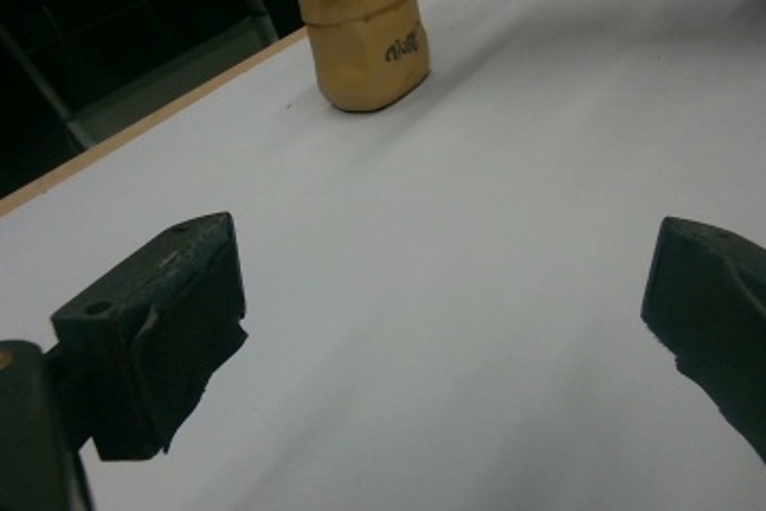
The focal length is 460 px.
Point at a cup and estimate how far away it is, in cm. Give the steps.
Position in the image: (371, 54)
Edges: (313, 56), (428, 56)
Size in the image = 428 - 313 = 115 px
Actual size ≈ 8.0 cm
Distance = focal length * actual size / size in the image = 460 * 8.0 / 115 = 32.0 cm
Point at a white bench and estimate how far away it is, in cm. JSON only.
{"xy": [471, 265], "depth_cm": 19.7}
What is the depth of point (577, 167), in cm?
22.7
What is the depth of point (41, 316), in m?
0.242
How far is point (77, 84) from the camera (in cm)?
145.6
